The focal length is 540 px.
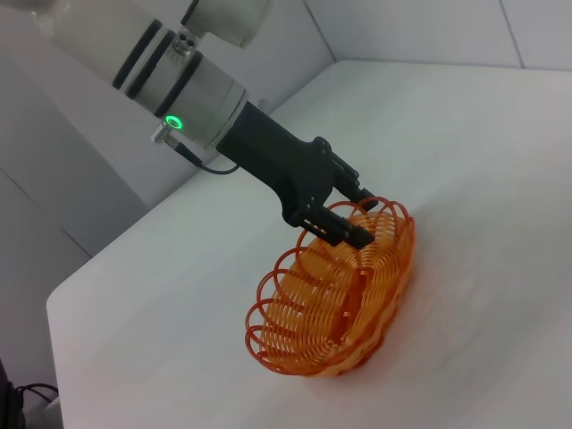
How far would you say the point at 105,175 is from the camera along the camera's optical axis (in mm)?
1328

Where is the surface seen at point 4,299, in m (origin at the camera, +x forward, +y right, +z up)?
(1.351, -0.712, -0.208)

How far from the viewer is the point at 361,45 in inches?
37.67

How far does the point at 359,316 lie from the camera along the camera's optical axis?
0.478m

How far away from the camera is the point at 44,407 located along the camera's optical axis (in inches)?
55.75

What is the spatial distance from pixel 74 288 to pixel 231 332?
443 millimetres

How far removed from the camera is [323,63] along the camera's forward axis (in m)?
1.068

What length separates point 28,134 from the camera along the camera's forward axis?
4.014 ft

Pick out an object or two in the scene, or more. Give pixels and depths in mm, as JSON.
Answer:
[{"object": "basket", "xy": [335, 304], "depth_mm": 516}]

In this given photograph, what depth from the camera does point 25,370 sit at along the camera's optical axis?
142.2cm

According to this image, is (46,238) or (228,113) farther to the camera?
(46,238)

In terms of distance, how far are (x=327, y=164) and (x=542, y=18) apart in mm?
324

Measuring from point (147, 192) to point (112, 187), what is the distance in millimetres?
405

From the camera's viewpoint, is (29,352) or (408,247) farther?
(29,352)

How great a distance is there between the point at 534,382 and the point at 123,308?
1.880 feet

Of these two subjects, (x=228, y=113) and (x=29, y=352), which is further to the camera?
(x=29, y=352)

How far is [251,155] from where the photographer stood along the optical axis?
446 millimetres

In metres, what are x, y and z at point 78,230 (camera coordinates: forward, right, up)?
(1.361, -0.534, -0.036)
